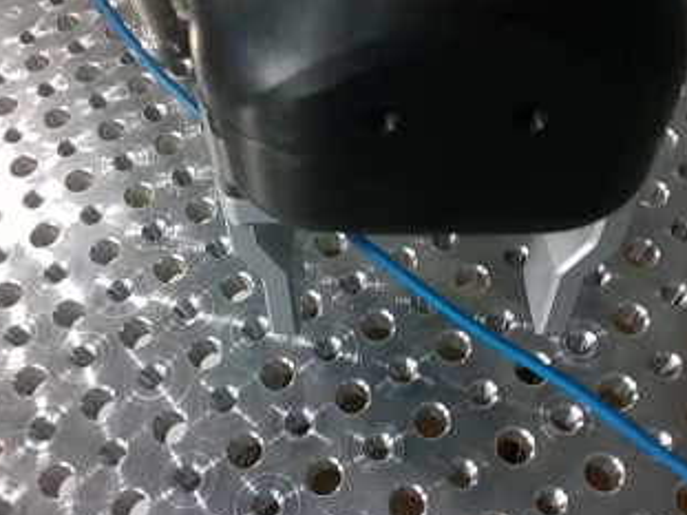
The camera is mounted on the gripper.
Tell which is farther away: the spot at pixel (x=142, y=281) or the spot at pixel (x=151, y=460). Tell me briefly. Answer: The spot at pixel (x=142, y=281), I'd say.
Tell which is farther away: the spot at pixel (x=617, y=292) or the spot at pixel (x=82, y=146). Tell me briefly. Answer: The spot at pixel (x=82, y=146), I'd say.
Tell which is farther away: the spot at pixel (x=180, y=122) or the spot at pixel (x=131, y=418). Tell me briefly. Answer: The spot at pixel (x=180, y=122), I'd say.
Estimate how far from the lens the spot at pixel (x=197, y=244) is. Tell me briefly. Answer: Looks like 190 mm.
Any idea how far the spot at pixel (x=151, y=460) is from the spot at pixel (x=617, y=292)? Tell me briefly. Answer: Best guess: 123 mm.
